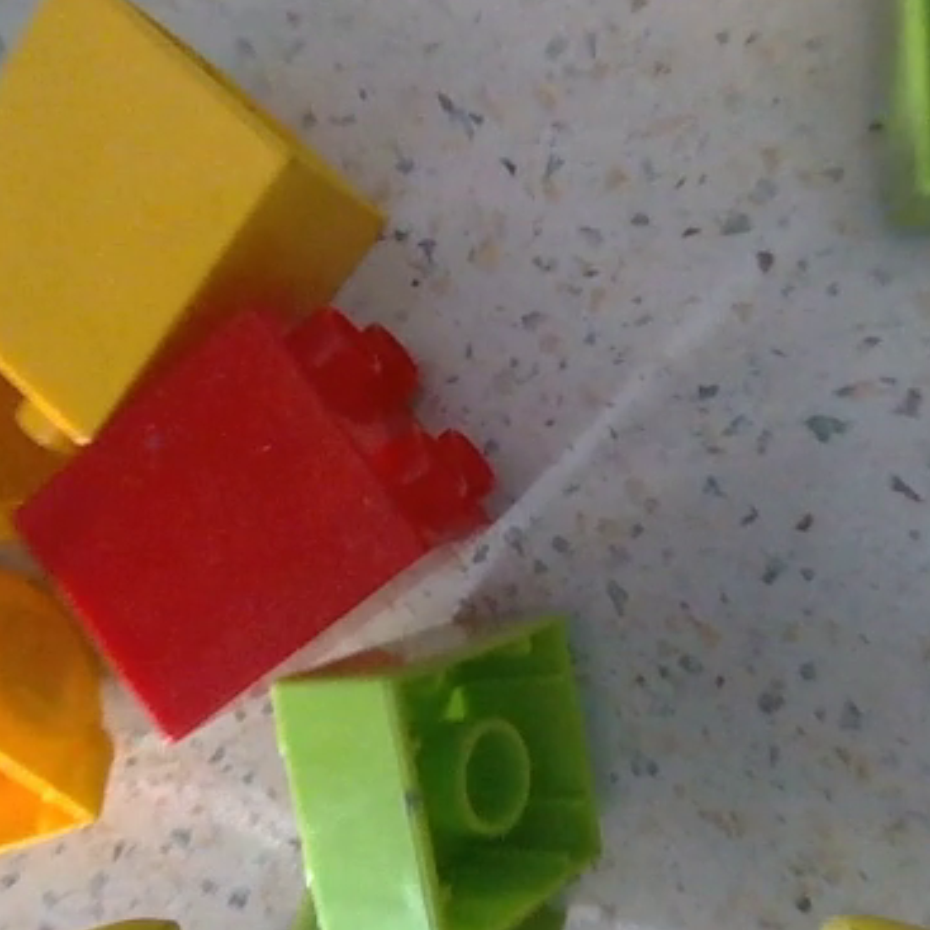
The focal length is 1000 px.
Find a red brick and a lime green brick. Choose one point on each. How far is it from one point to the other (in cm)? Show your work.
Red brick: at (226, 515), depth ≈ 10.4 cm
Lime green brick: at (444, 794), depth ≈ 10.7 cm
Gap across the image ≈ 3.7 cm
Depth gap = 10.7 - 10.4 = 0.3 cm
Distance = sqrt(gap across the image^2 + depth gap^2) = sqrt(3.7^2 + 0.3^2) = 3.7 cm
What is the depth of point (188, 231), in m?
0.100
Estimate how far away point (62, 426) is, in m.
0.107
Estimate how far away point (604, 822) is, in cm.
13.3
